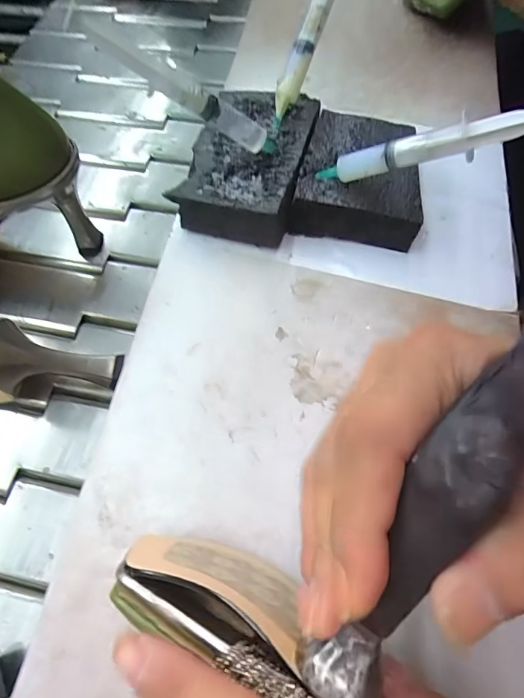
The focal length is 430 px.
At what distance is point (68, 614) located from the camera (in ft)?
0.70

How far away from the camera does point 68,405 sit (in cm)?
32.2

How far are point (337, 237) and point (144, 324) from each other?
0.15 m

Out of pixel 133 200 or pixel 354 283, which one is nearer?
pixel 354 283

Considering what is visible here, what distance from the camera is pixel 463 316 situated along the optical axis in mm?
293

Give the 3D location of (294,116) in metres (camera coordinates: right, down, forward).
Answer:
(0.024, -0.177, 0.327)

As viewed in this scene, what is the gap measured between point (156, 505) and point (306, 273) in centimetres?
17.9

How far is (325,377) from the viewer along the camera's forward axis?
0.27m

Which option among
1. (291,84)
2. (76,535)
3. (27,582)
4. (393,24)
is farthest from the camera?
(393,24)

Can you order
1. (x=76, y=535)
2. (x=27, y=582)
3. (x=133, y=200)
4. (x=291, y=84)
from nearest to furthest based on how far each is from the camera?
(x=76, y=535) → (x=27, y=582) → (x=291, y=84) → (x=133, y=200)

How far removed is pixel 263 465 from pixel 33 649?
0.14 m

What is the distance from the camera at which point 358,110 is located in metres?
0.42

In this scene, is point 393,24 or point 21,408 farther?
point 393,24

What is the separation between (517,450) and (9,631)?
298mm

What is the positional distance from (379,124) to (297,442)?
247 mm

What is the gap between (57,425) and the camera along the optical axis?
1.028 feet

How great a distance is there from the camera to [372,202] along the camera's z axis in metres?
0.29

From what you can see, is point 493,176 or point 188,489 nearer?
point 188,489

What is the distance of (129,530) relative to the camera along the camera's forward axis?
0.760 ft

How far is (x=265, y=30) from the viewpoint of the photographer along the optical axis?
1.479 ft

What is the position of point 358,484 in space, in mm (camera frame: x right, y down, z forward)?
(28, 39, 125)

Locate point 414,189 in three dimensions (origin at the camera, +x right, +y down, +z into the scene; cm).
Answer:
(10.5, -11.0, 30.0)

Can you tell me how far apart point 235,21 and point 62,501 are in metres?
0.60
